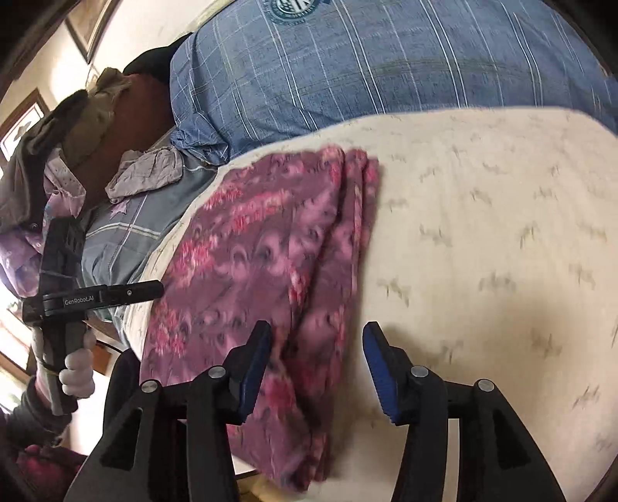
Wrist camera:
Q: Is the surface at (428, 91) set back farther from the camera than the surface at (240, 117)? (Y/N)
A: N.
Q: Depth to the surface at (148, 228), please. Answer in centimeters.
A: Approx. 41.9 cm.
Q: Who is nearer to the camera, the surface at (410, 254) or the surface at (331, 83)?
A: The surface at (410, 254).
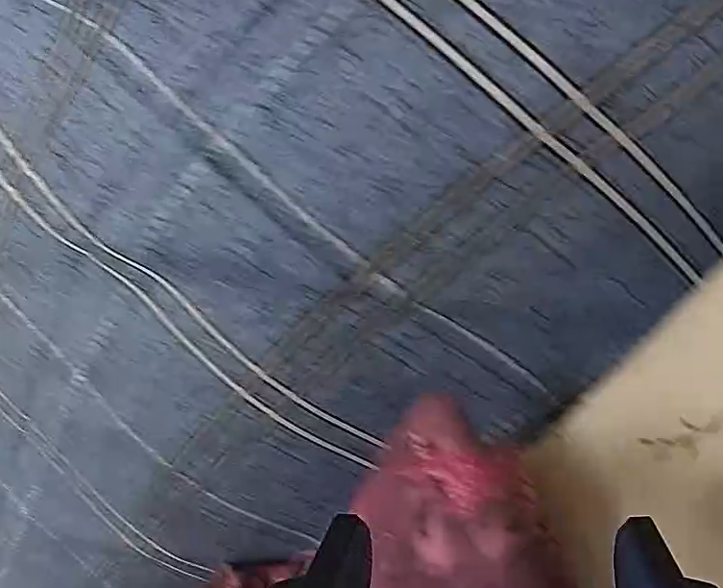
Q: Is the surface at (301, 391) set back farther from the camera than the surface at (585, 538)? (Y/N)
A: Y.
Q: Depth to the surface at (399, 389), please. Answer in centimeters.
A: Approx. 21.9 cm.
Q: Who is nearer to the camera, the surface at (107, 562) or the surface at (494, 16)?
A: The surface at (494, 16).
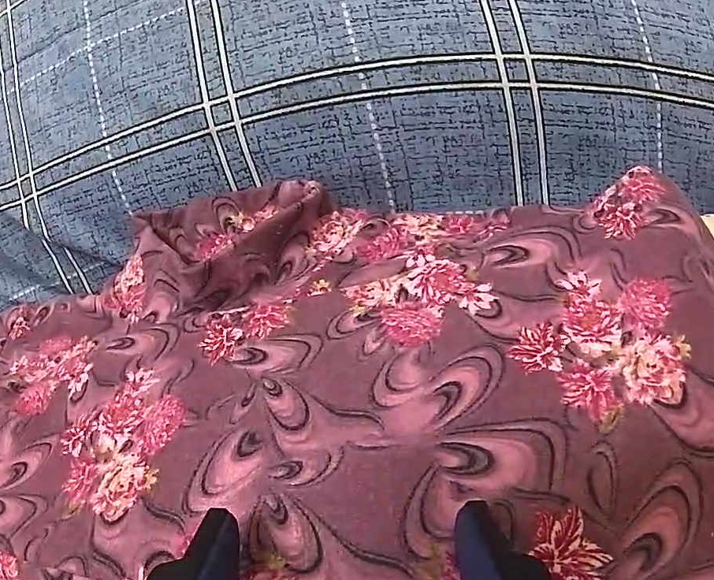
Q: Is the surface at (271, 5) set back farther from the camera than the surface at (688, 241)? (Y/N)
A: Y.
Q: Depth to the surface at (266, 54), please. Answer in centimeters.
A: Approx. 22.7 cm.
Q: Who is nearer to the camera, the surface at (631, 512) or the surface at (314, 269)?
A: The surface at (631, 512).
